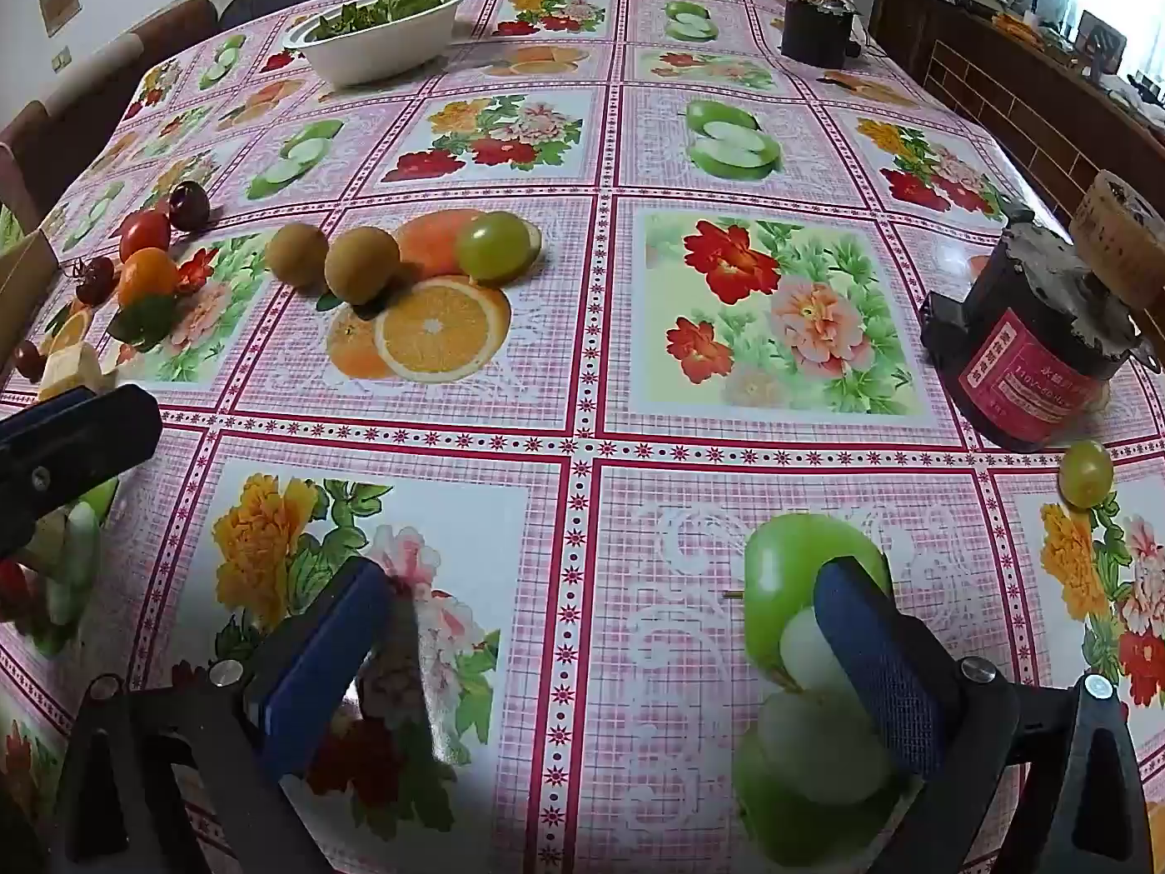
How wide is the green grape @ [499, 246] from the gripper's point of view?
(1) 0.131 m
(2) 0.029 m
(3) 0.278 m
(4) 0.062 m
2
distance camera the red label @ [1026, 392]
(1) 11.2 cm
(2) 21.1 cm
1
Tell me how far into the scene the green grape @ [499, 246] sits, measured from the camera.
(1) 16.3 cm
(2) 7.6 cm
1
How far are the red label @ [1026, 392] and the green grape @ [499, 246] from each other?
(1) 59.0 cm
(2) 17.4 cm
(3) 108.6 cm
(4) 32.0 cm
2
